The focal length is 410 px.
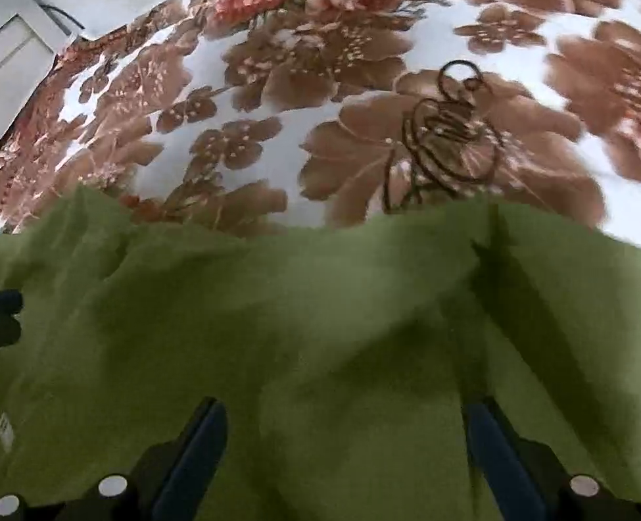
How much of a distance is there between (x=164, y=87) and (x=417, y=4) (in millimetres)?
315

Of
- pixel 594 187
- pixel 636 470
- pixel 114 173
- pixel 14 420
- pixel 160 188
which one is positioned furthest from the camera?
pixel 114 173

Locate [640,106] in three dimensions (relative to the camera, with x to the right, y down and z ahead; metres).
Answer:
(0.244, -0.130, 0.225)

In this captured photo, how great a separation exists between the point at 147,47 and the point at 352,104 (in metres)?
0.42

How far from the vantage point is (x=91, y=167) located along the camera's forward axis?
1.378ft

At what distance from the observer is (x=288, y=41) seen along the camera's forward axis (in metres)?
0.40

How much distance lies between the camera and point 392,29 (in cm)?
36.5

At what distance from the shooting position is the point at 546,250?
0.505 feet

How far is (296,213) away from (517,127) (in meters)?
0.17

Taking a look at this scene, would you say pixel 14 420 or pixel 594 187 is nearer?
pixel 594 187

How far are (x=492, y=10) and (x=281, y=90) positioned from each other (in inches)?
8.85

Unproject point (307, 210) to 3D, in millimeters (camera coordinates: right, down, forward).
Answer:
(-9, -34, 272)

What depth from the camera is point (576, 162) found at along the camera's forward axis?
0.736ft

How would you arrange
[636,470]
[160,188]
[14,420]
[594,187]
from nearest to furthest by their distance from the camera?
[636,470]
[594,187]
[14,420]
[160,188]

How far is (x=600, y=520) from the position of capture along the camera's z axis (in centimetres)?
5.2

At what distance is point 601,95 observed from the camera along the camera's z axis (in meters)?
0.24

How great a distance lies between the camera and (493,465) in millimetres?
89

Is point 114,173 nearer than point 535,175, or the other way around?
point 535,175

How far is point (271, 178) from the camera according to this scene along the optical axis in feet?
0.98

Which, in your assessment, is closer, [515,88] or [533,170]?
[533,170]

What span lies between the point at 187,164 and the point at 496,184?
26.1cm

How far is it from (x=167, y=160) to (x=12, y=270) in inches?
8.09

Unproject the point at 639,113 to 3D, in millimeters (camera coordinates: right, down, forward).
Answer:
(240, -123, 224)
